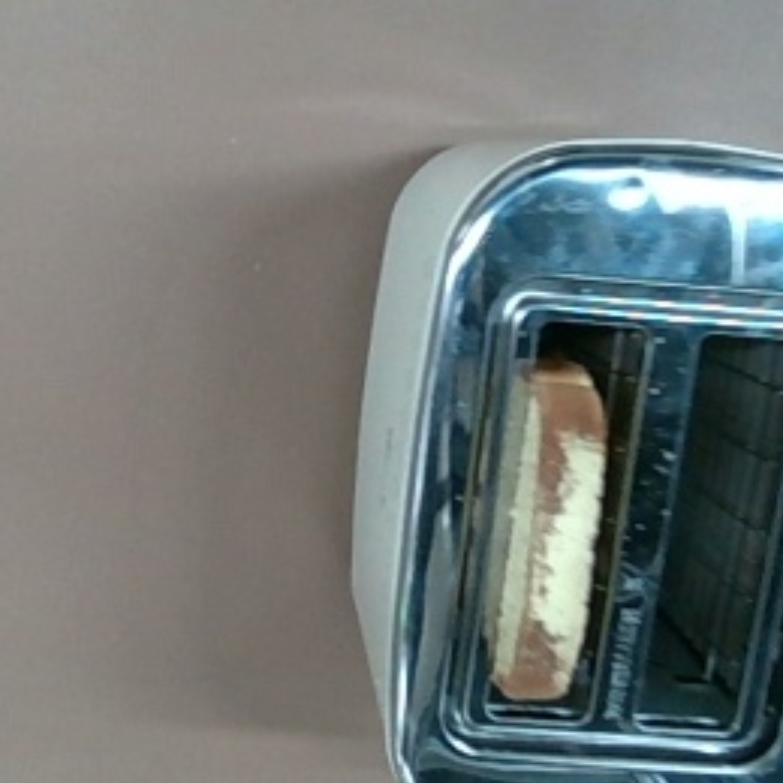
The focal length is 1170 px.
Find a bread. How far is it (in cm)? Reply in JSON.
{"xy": [546, 516], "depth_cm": 34.0}
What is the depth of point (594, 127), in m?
0.53
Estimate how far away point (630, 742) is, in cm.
40.4
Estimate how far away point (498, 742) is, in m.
0.41
